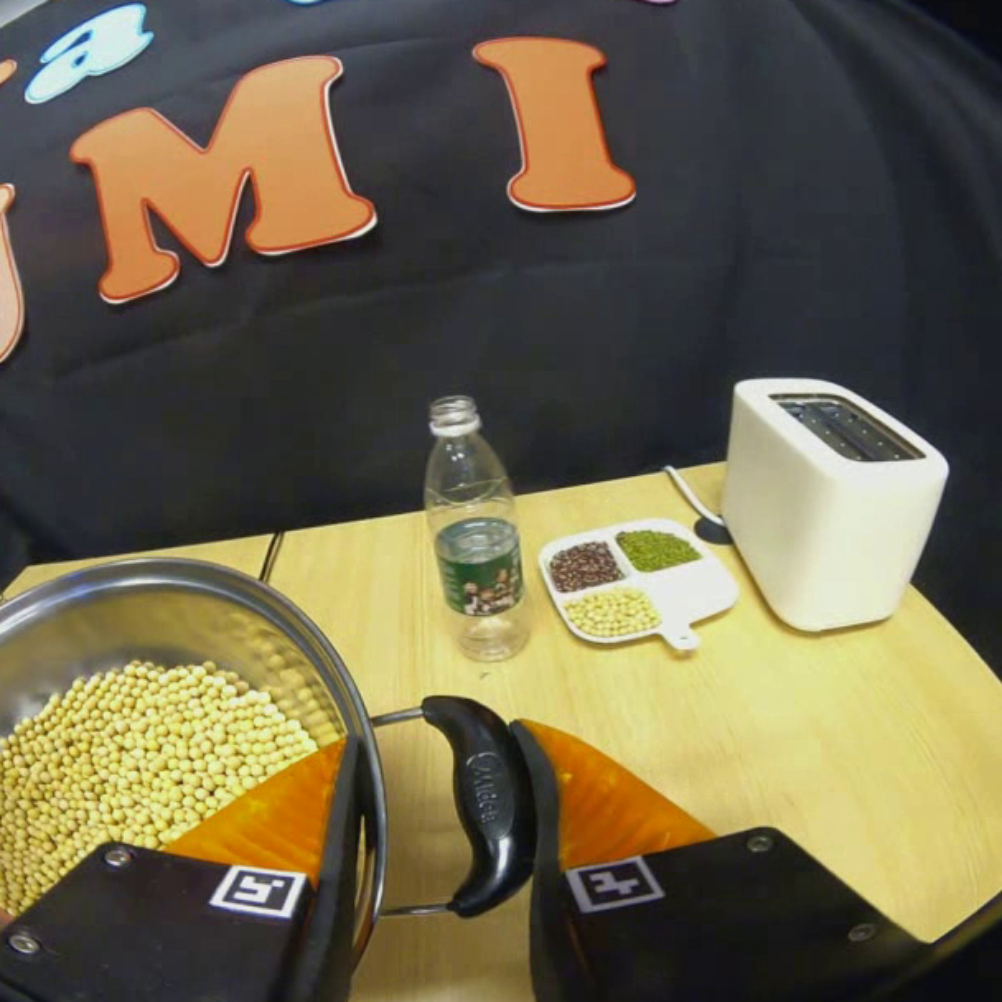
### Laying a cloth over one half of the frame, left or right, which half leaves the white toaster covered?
right

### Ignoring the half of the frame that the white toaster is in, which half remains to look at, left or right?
left

